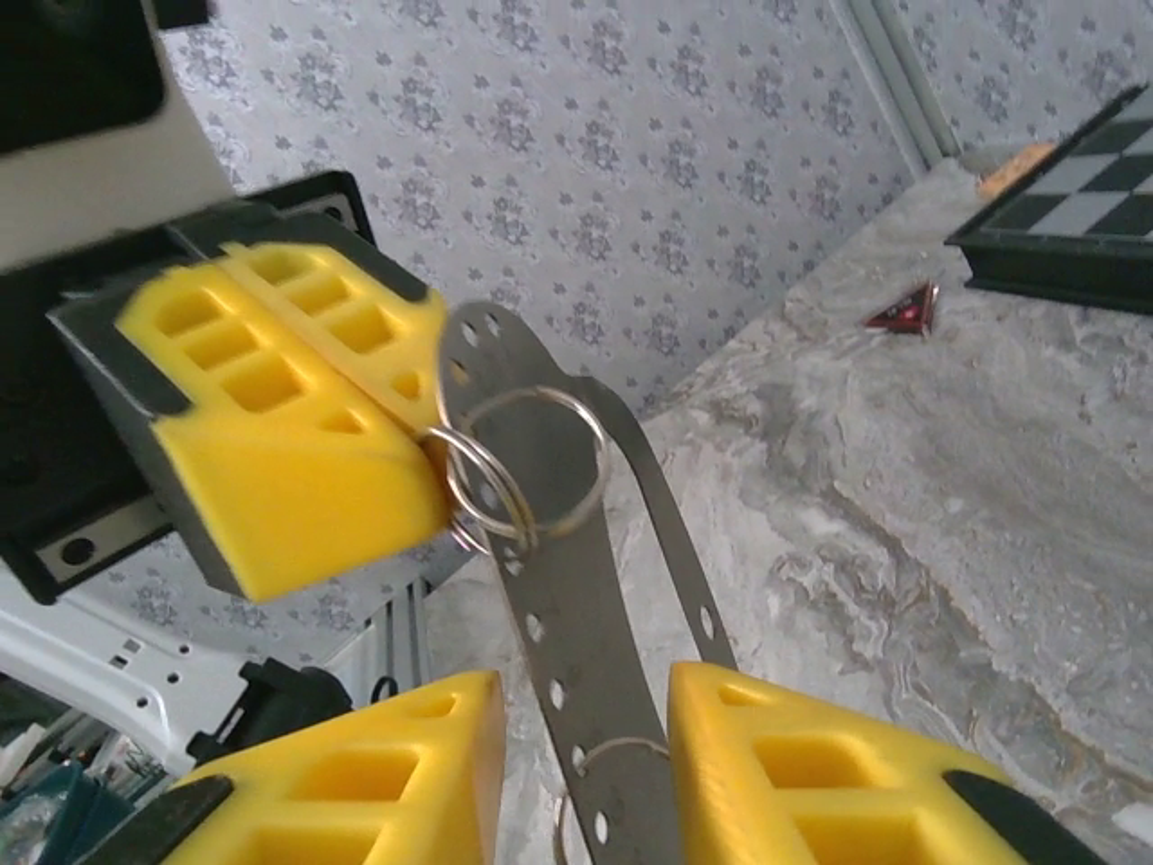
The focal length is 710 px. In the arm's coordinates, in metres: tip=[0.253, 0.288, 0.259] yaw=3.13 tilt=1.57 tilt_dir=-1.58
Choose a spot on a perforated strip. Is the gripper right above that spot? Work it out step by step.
Perforated strip: pixel (559, 667)
Where the gripper would land: (639, 753)
Error right in the picture ≈ -0.003 m
Error up in the picture ≈ 0.007 m
Picture right, in the arm's axes = (cos(yaw), sin(yaw)) = (cos(3.13), sin(3.13)) = (-1.000, 0.012)
Picture up, in the arm's axes = (-sin(yaw), cos(yaw)) = (-0.012, -1.000)
Move = error right × picture right + error up × picture up = -0.003 × (-1.000, 0.012) + 0.007 × (-0.012, -1.000) = (0.003, -0.007) m
Goal = tip + move = (0.253, 0.288) + (0.003, -0.007) = (0.256, 0.281) m
Length of the move = √(0.003² + (-0.007)²) = 0.008 m
Lined up (within 0.02 m)? 0.008 < 0.02, so yes
